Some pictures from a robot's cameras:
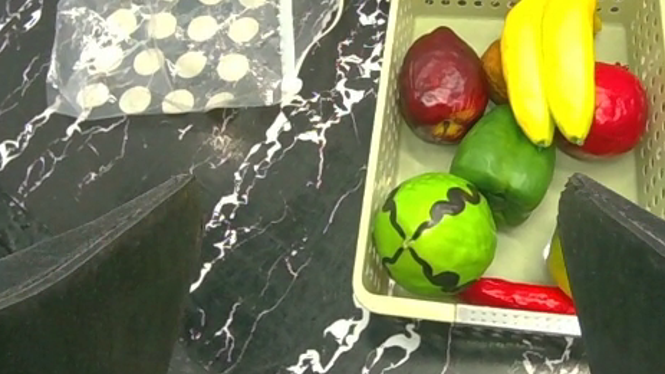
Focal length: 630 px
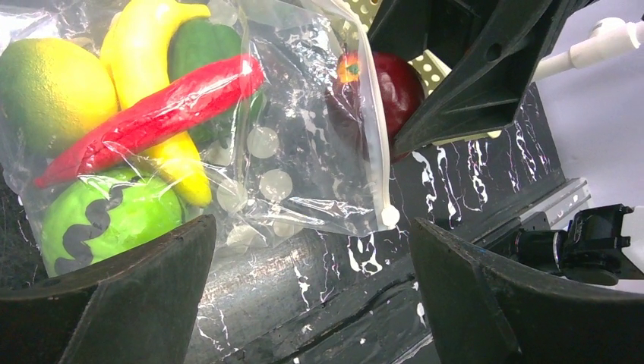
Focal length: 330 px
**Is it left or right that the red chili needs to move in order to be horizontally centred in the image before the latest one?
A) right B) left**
B

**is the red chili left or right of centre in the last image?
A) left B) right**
A

